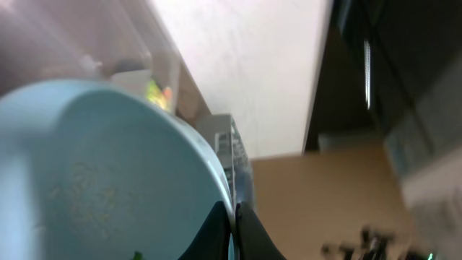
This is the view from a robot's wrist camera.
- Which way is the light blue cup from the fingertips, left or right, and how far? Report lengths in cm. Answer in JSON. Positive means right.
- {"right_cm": -7.2}
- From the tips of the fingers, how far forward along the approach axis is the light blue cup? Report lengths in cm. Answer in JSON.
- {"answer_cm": 4.2}
